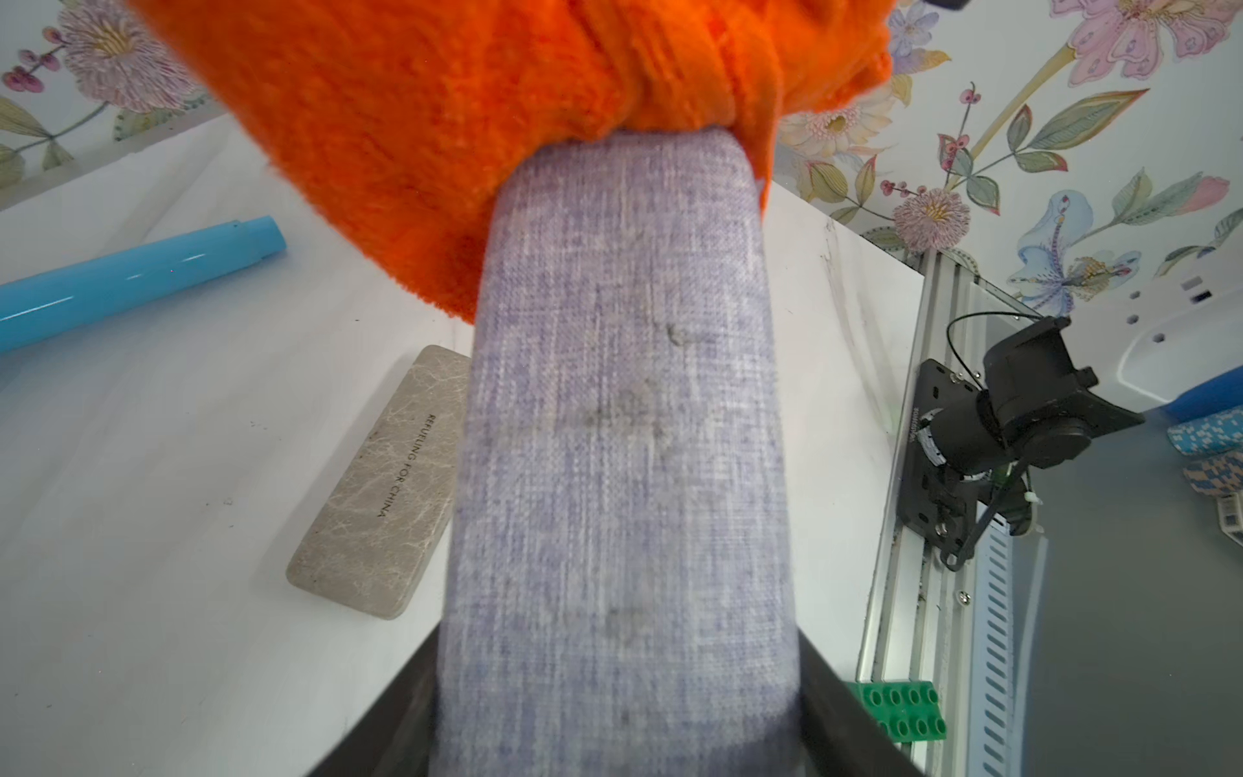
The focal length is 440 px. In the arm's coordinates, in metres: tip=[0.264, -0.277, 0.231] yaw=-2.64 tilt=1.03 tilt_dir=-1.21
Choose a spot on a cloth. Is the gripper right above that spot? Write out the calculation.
Cloth: at (619, 635)
Where the gripper would land: (616, 625)
Offset right in the picture ≈ -0.006 m
Offset up in the picture ≈ -0.003 m
Picture right, in the arm's axes = (cos(yaw), sin(yaw)) = (cos(-2.64), sin(-2.64)) = (-0.877, -0.481)
Picture up, in the arm's axes = (-sin(yaw), cos(yaw)) = (0.481, -0.877)
Move = offset right × picture right + offset up × picture up = -0.006 × (-0.877, -0.481) + (-0.003) × (0.481, -0.877) = (0.004, 0.006) m
Goal = tip + move = (0.264, -0.277) + (0.004, 0.006) = (0.268, -0.271) m
Length of the move = √(0.004² + 0.006²) = 0.007 m
Lined up (within 0.02 m)? 0.007 < 0.02, so yes
